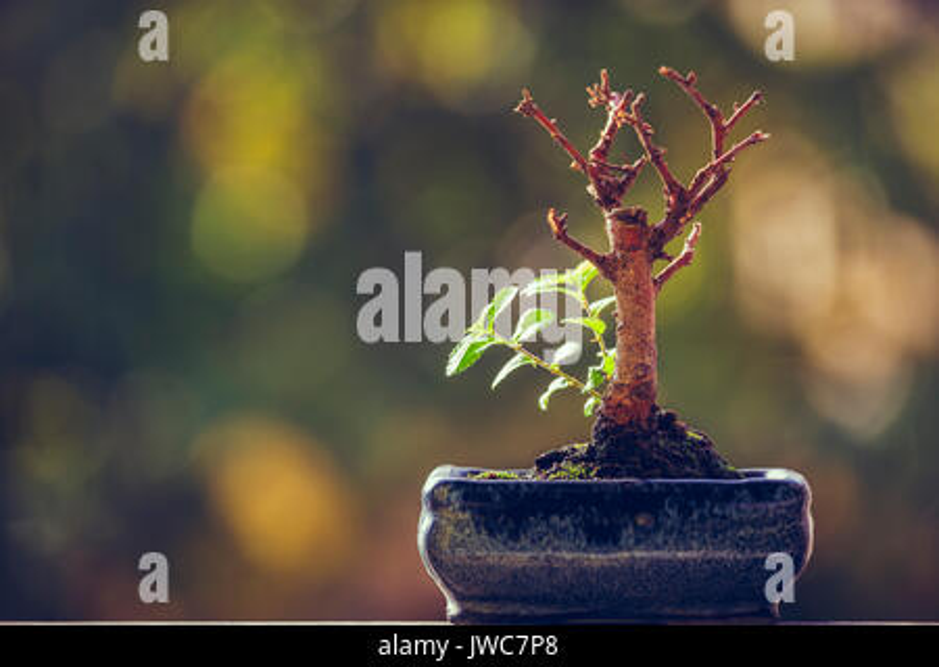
Please report the distance between the lens and the bonsai tree at <631, 284>. Reply in plain English.

It's about 634 mm away.

Please verify whether the lens is less than 400 mm from point <633, 411>.

nope

Depth to point <679, 440>, please. Reply in plain English.

The camera is 645 mm from point <679, 440>.

At what distance from the camera does point <723, 559> appear? Reply in plain English.

The camera is 581 mm from point <723, 559>.

